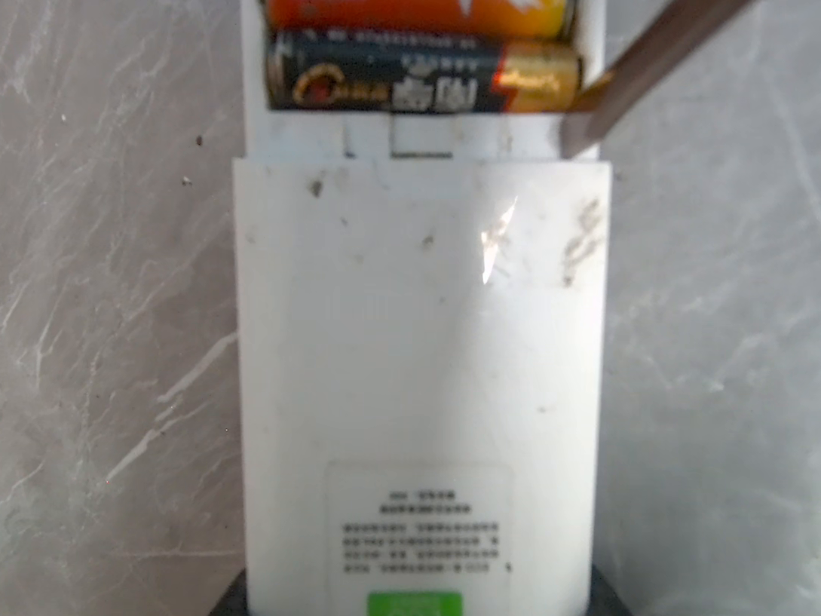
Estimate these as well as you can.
Need to know how long the black battery is before moving on. A rough figure will do. -> The length of the black battery is about 4 cm.
